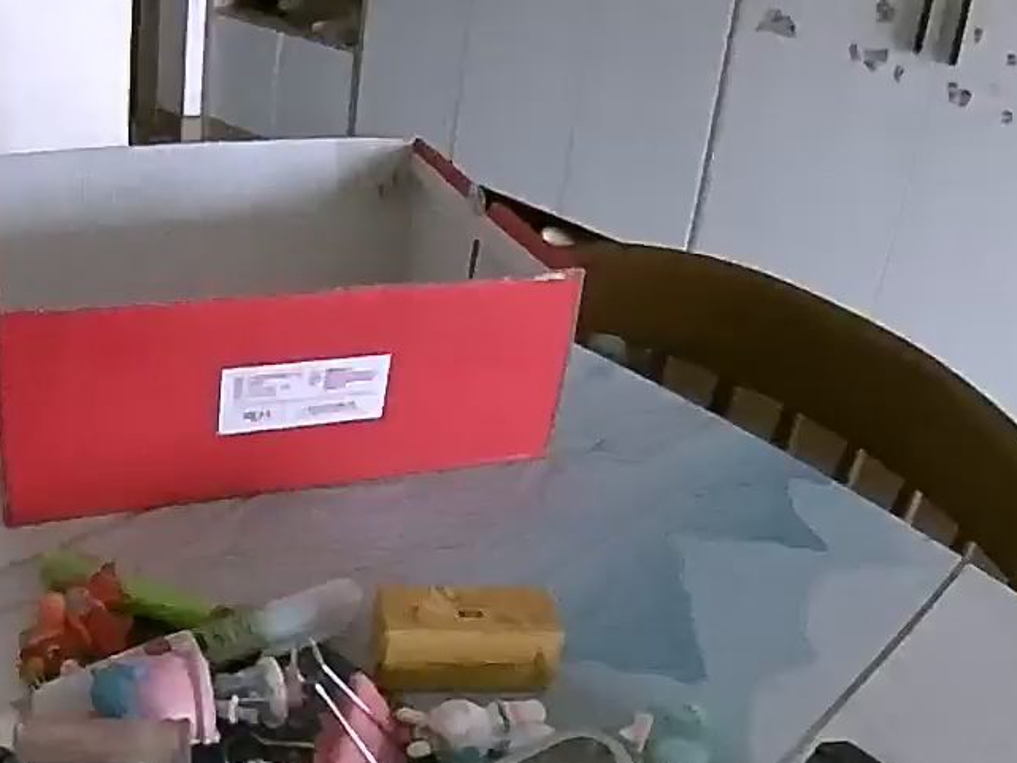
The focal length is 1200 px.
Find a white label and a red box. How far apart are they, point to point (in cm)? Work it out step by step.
White label: at (283, 394), depth ≈ 52.8 cm
Red box: at (230, 314), depth ≈ 49.3 cm
Gap across the image ≈ 3.6 cm
Depth gap = 52.8 - 49.3 = 3.5 cm
Distance = √(gap across the image² + depth gap²) = √(3.6² + 3.5²) = 5.0 cm
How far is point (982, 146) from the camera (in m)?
1.85
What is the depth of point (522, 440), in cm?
60.4
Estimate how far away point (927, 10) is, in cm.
182.4
